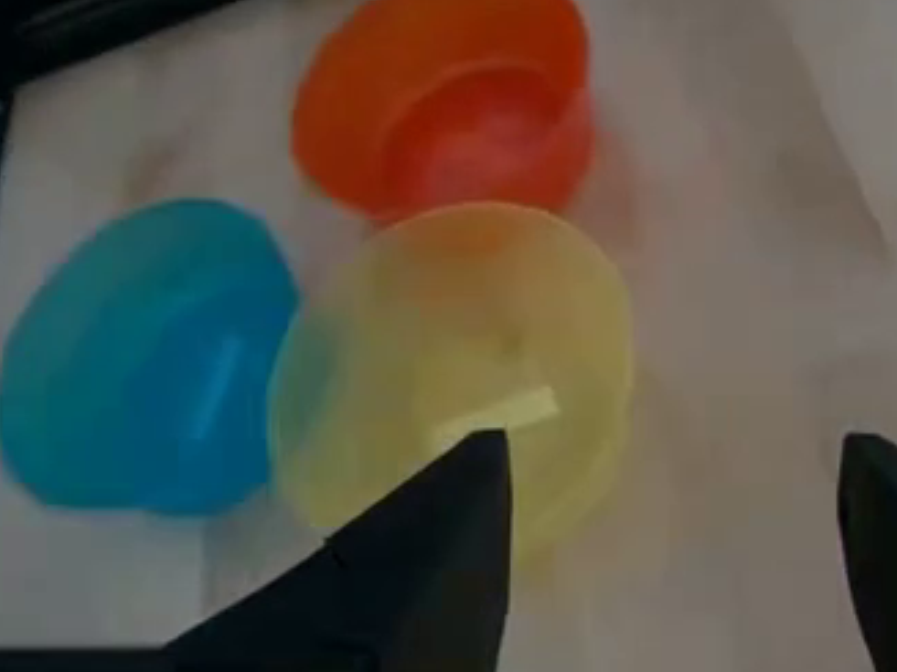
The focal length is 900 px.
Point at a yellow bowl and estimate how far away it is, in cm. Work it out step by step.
Pixel: (456, 363)
Edges: (285, 342), (628, 404)
Size in the image = √((628 - 285)² + (404 - 342)²) = 349 px
True size ≈ 12.0 cm
Depth = focal length × true size / size in the image = 900 × 12.0 / 349 = 30.9 cm
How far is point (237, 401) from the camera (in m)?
0.346
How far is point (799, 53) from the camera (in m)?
0.355
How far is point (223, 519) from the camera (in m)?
0.325
